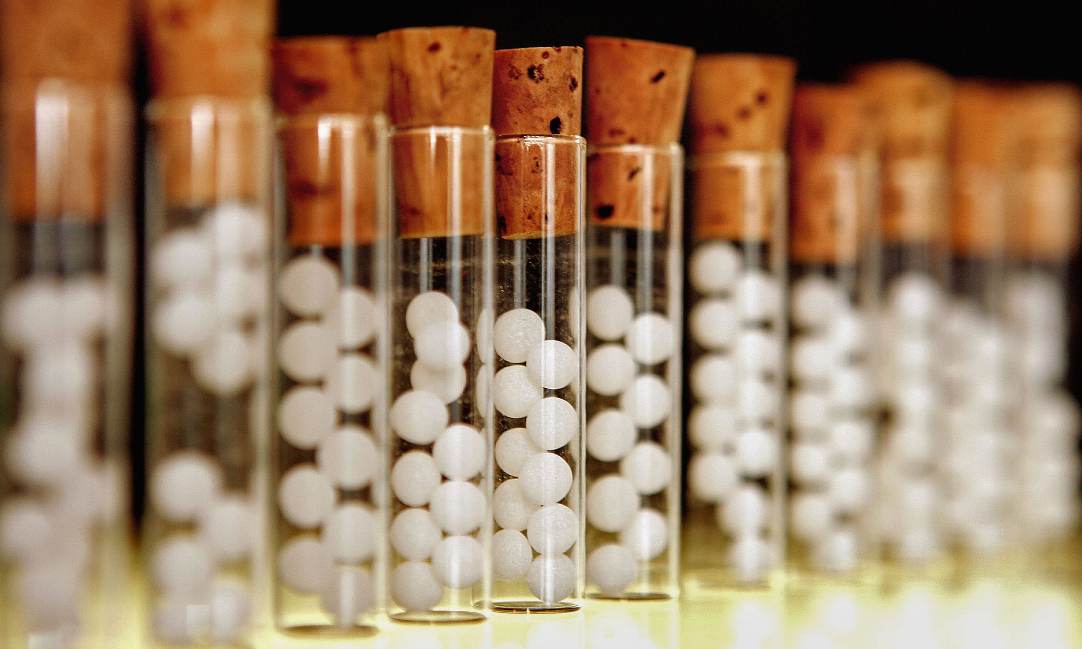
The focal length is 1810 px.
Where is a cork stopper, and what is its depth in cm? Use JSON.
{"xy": [829, 172], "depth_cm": 14.7}
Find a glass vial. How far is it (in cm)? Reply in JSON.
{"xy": [329, 335], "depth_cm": 11.7}
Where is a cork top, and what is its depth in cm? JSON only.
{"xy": [330, 74], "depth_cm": 11.7}
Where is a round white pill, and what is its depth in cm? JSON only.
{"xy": [184, 485], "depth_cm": 11.4}
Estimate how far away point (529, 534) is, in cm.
11.2
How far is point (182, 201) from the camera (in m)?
0.116
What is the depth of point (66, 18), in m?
0.119
